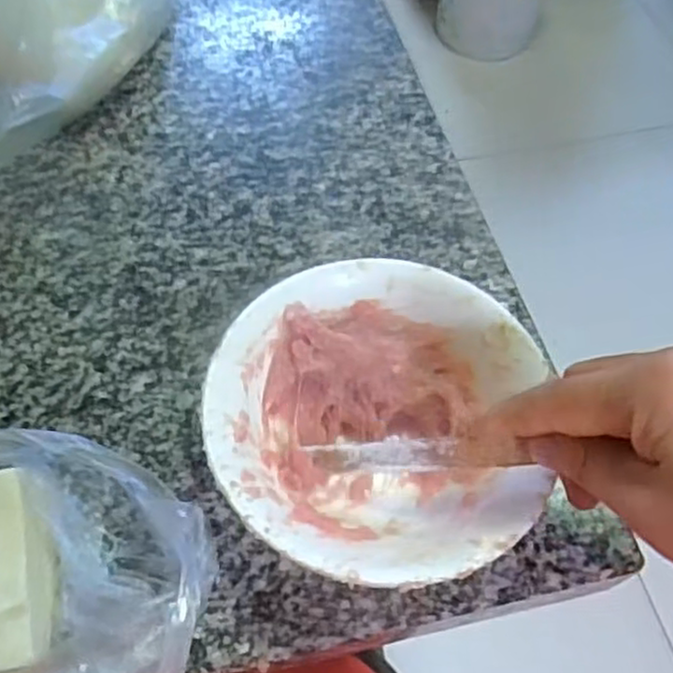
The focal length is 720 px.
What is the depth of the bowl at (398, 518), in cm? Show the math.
Endpoints: (205, 375), (549, 375)
True size: about 15.6 cm
Size in pixels = 549 - 205 = 344 px
Depth = focal length * true size / size in pixels = 720 * 15.6 / 344 = 32.7 cm
